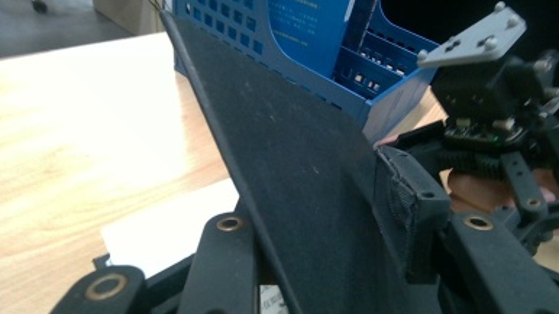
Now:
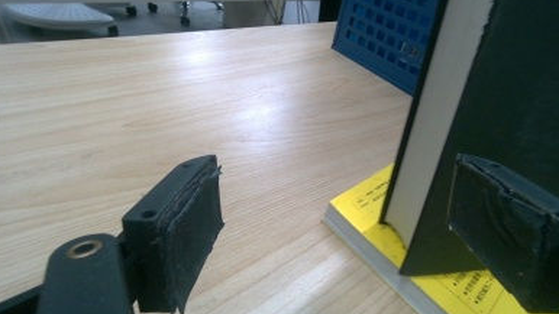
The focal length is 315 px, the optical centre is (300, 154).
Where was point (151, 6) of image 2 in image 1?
out of view
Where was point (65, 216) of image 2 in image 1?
out of view
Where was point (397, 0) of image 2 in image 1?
[227, 22]
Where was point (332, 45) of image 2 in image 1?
[174, 66]
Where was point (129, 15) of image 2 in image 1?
out of view
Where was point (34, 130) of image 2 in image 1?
out of view
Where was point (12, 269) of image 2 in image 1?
out of view
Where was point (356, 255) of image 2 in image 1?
out of view
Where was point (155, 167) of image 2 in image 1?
out of view
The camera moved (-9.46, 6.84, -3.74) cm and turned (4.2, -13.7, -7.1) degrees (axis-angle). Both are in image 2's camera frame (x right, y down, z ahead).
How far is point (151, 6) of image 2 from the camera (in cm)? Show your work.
Same point in image 1: out of view, so can't triangulate
Depth by eye ≈ 195.8 cm
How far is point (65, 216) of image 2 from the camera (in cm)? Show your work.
Same point in image 1: out of view, so can't triangulate
Depth by eye ≈ 18.1 cm
